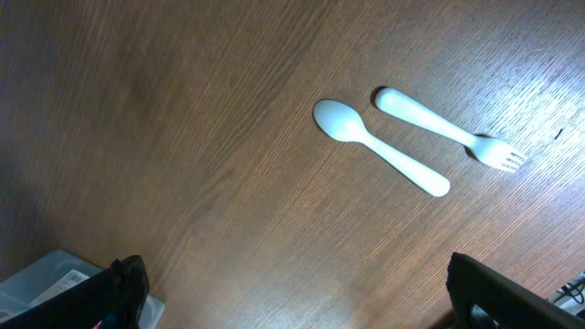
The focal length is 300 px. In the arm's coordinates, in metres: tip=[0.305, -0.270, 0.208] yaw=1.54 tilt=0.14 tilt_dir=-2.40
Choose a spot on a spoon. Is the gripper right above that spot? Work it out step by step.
Spoon: at (338, 119)
Where the gripper would land: (312, 129)
Error right in the picture ~ 0.026 m
Error up in the picture ~ 0.013 m
Picture right, in the arm's axes = (cos(yaw), sin(yaw)) = (cos(1.54), sin(1.54)) = (0.031, 1.000)
Picture up, in the arm's axes = (-sin(yaw), cos(yaw)) = (-1.000, 0.031)
Move = error right * picture right + error up * picture up = 0.026 * (0.031, 1.000) + 0.013 * (-1.000, 0.031) = (-0.012, 0.026) m
Target = tip + move = (0.305, -0.270) + (-0.012, 0.026) = (0.293, -0.244) m
Length of the move = sqrt((-0.012)**2 + 0.026**2) = 0.029 m
Lined up (within 0.02 m)? 0.029 >= 0.02, so no
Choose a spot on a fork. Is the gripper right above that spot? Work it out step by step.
Fork: at (492, 151)
Where the gripper would land: (312, 129)
Error right in the picture ~ 0.171 m
Error up in the picture ~ -0.014 m
Picture right, in the arm's axes = (cos(yaw), sin(yaw)) = (cos(1.54), sin(1.54)) = (0.031, 1.000)
Picture up, in the arm's axes = (-sin(yaw), cos(yaw)) = (-1.000, 0.031)
Move = error right * picture right + error up * picture up = 0.171 * (0.031, 1.000) + (-0.014) * (-1.000, 0.031) = (0.019, 0.171) m
Target = tip + move = (0.305, -0.270) + (0.019, 0.171) = (0.324, -0.099) m
Length of the move = sqrt(0.019**2 + 0.171**2) = 0.172 m
Lined up (within 0.02 m)? 0.172 >= 0.02, so no
